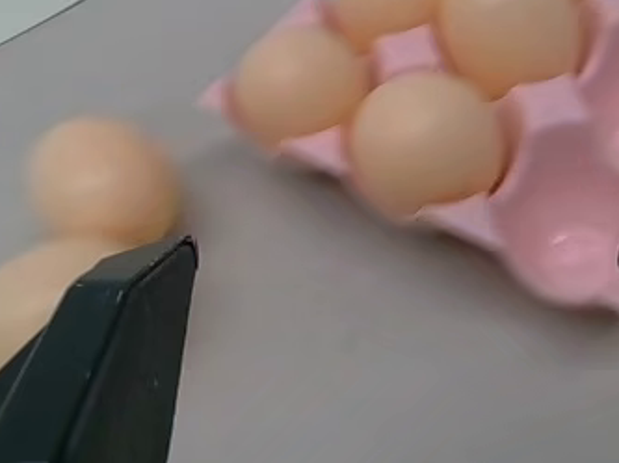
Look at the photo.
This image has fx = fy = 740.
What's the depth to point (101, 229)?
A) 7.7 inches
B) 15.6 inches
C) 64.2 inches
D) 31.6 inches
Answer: A
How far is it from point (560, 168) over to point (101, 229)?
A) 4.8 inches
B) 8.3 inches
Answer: A
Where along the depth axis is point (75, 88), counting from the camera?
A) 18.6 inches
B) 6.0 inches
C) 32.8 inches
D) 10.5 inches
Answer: D
